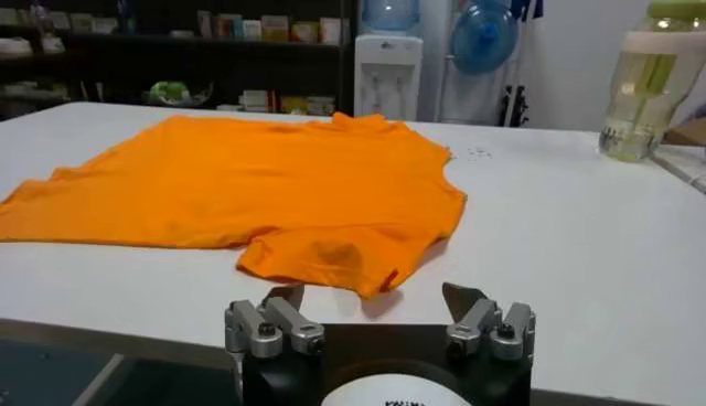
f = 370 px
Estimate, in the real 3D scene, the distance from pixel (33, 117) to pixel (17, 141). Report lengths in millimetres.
167 millimetres
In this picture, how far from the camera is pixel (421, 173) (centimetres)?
53 centimetres
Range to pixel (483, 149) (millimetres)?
625 millimetres
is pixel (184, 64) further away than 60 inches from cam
yep
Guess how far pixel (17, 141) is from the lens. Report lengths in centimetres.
62 centimetres
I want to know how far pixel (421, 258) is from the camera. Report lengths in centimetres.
35 centimetres
